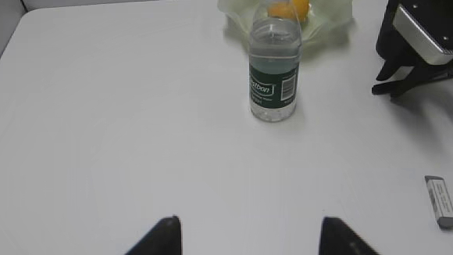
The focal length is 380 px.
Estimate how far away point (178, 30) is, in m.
0.620
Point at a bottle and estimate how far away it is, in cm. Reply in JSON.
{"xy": [276, 30], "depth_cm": 39.7}
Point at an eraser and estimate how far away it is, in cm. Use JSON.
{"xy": [436, 183], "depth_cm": 40.5}
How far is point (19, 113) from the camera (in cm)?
50.0
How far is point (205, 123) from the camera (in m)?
0.481
